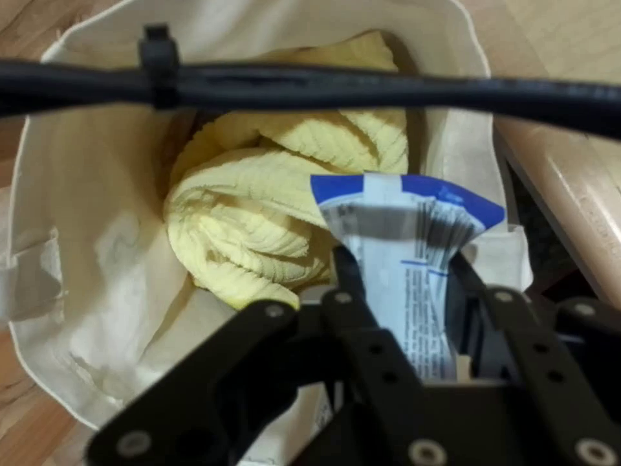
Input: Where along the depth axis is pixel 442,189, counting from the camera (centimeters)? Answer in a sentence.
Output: Measured from the camera, pixel 442,189 is 16.2 cm away.
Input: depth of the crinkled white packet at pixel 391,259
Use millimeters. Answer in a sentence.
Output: From the viewpoint of this photo, the crinkled white packet at pixel 391,259 is 159 mm away.
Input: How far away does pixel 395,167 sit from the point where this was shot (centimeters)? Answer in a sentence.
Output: The depth of pixel 395,167 is 23.8 cm.
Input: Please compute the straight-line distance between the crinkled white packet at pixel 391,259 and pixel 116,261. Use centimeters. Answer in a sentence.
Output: The straight-line distance between the crinkled white packet at pixel 391,259 and pixel 116,261 is 15.3 cm.
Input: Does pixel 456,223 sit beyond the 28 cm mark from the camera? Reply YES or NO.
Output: NO
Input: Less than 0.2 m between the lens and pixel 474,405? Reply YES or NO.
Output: YES
